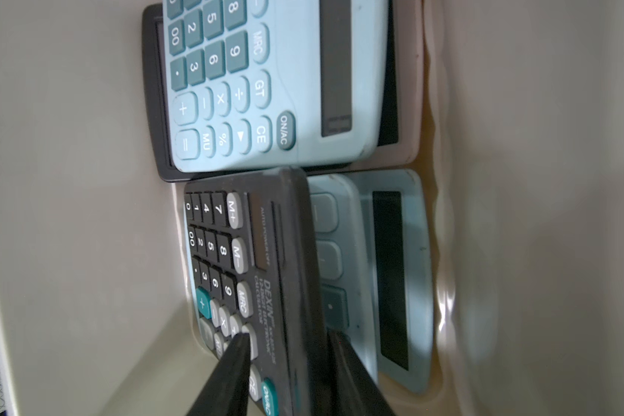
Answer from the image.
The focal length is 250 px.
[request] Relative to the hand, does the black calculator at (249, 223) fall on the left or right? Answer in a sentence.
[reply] Relative to my fingers, the black calculator at (249, 223) is on my left.
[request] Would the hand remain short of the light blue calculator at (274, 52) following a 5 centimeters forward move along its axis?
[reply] yes
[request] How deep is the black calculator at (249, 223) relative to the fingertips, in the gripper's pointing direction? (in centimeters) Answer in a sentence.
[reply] Looking down the gripper's axis, the fingertips are behind the black calculator at (249, 223) by 2.7 centimeters.
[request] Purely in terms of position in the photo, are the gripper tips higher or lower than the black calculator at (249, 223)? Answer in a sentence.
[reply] In the photo, the gripper tips appear lower than the black calculator at (249, 223).
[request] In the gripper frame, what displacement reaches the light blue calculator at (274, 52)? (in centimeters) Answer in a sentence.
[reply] In gripper coordinates, the offset from the fingertips to the light blue calculator at (274, 52) is 0.6 centimeters left, 9.4 centimeters up and 8.3 centimeters forward.
